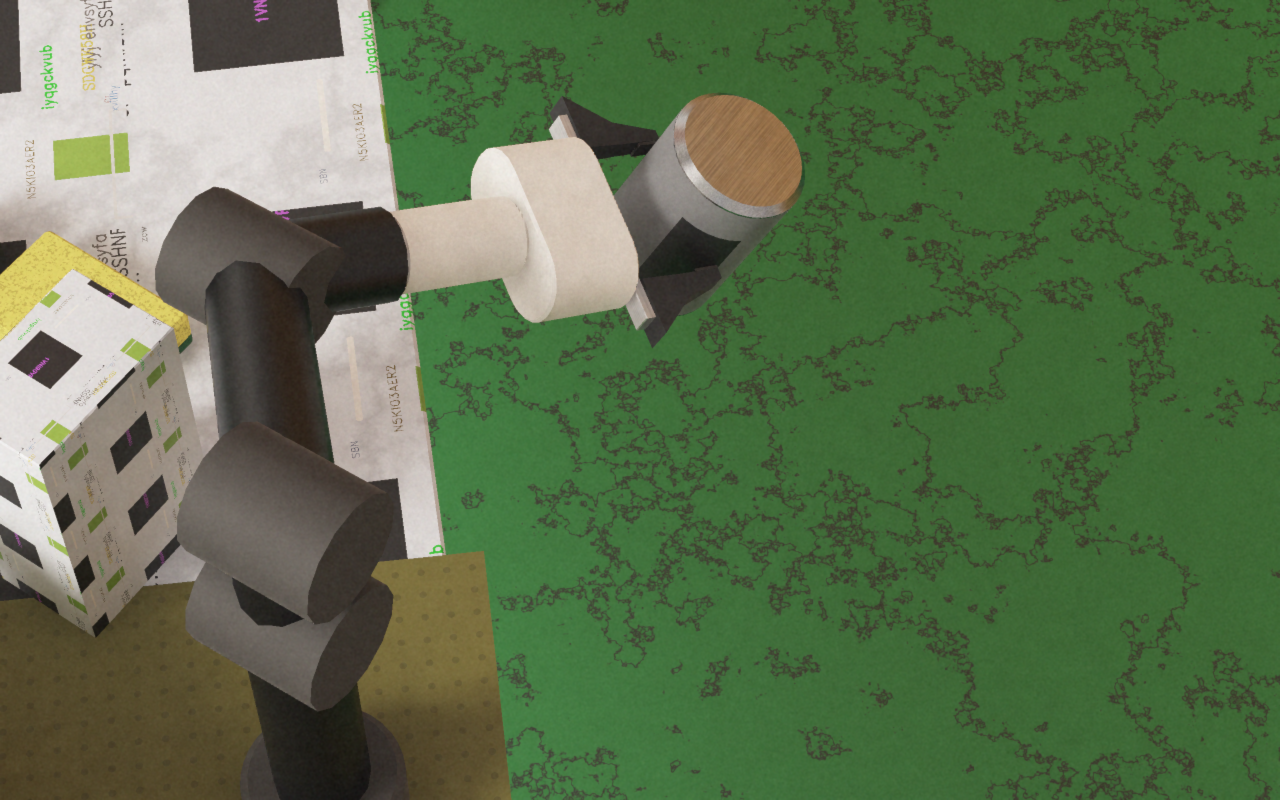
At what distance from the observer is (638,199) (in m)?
1.31

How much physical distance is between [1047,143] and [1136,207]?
109mm

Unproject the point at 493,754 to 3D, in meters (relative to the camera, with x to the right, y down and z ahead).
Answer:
(-0.073, 0.177, 1.286)

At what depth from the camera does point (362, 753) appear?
1.21 meters

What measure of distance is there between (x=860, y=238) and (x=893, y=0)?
12.03 inches

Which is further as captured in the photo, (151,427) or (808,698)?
(808,698)

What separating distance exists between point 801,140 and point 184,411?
1271mm

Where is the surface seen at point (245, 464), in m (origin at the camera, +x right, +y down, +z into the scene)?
(-0.160, 0.026, 1.042)

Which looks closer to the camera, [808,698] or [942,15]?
[808,698]

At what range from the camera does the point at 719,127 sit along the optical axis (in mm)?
1293

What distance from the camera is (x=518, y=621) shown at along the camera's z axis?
2166 millimetres

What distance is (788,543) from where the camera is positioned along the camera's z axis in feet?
7.26

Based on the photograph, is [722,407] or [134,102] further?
[722,407]

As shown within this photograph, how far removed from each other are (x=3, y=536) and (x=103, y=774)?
12.9cm

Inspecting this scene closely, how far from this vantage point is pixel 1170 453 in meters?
2.27

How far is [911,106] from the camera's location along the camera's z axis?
8.182ft

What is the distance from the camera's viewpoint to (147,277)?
1452mm
